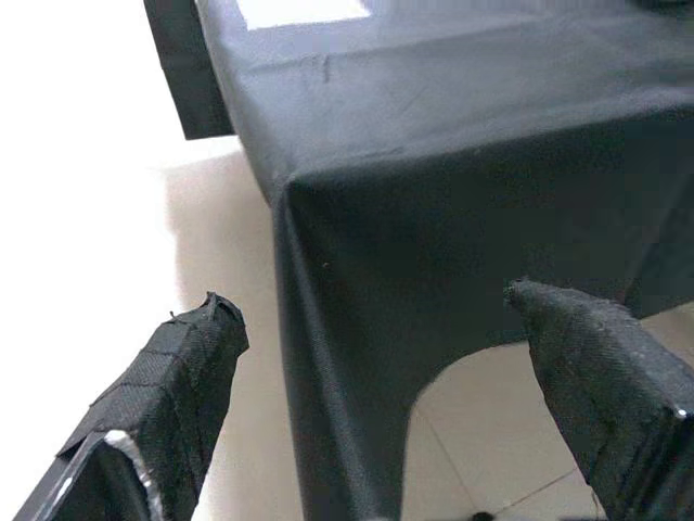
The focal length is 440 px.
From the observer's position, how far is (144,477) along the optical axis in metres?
0.06

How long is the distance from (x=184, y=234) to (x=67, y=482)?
37.50 inches

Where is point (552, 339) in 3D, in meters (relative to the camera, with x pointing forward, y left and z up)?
(0.087, -0.039, -0.016)

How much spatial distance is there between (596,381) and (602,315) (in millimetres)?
12

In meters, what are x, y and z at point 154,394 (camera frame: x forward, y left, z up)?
(0.065, 0.030, -0.020)

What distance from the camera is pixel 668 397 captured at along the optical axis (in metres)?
0.06

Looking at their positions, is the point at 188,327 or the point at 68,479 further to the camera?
the point at 188,327

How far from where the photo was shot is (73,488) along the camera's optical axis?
5.4cm

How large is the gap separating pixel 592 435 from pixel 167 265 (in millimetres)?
927

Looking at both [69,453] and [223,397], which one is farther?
[223,397]

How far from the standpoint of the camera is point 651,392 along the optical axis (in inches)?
2.46

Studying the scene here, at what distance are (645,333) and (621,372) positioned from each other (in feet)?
0.04

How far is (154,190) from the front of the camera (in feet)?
3.33

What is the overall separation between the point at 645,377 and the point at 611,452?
1.3 centimetres

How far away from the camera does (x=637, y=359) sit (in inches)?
2.67

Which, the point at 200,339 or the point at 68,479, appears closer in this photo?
the point at 68,479

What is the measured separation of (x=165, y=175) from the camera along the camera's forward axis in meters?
1.05

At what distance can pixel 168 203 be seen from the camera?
1.00 m

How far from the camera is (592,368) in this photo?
7.4 centimetres

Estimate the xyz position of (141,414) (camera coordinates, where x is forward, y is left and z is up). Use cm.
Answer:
(6.2, 3.0, -2.2)

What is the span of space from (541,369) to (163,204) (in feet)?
3.38
